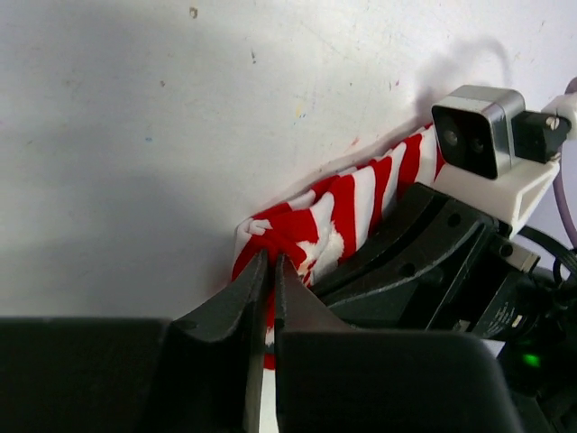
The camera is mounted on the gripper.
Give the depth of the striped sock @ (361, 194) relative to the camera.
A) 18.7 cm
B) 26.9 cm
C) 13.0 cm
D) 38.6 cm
A
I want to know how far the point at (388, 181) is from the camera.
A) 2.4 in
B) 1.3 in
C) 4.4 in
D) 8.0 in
D
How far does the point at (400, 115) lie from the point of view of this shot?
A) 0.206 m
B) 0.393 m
A
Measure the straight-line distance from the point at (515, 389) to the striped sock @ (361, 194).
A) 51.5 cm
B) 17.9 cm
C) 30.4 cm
B
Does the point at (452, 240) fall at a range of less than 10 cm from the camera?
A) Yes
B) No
B
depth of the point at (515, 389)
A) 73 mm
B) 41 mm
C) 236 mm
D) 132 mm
C
